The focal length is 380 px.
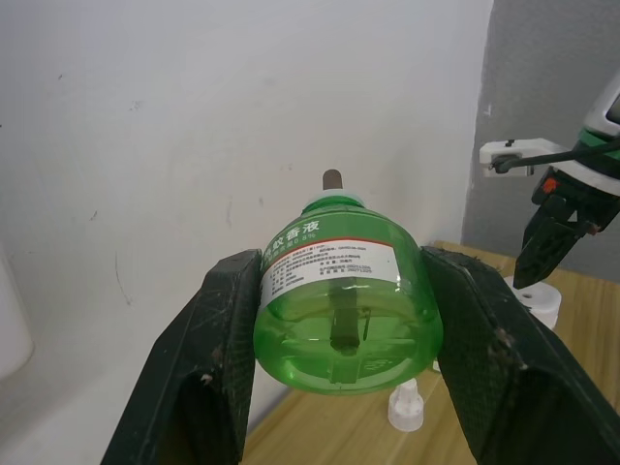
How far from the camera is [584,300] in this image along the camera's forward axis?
1.516 feet

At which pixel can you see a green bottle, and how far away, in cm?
(341,301), 7.5 cm

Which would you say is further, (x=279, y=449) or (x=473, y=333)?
(x=279, y=449)

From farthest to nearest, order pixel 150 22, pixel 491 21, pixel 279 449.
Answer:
pixel 491 21 → pixel 279 449 → pixel 150 22

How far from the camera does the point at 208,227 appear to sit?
0.27 m

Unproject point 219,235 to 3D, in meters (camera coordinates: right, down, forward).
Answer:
(-0.067, 0.003, 0.283)

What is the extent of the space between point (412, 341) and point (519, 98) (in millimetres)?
643

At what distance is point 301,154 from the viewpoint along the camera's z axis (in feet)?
1.08

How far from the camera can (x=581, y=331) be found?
0.41m

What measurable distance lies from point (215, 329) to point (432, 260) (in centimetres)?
5.0

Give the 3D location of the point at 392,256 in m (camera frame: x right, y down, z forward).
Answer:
(0.018, 0.005, 0.081)

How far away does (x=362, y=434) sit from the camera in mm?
322

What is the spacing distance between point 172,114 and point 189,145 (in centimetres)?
2.2

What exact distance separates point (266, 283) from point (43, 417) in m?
0.21

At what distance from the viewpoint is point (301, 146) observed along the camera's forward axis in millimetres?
328

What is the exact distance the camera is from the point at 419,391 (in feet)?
1.18

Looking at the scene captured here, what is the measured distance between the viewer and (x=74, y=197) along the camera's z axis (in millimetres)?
199

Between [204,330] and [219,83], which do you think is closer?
[204,330]
